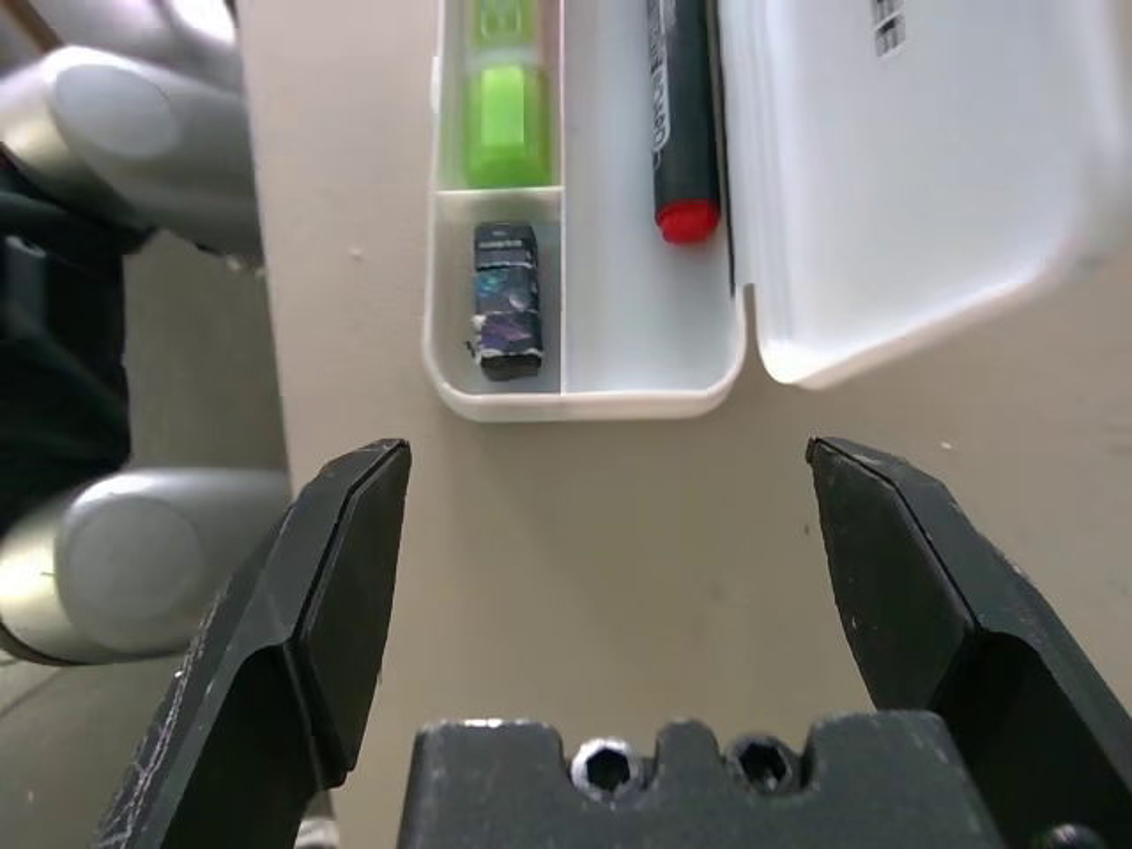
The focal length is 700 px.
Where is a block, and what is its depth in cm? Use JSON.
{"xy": [506, 298], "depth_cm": 19.1}
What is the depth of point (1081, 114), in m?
0.109
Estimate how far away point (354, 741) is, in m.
0.091
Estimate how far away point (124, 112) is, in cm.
36.3
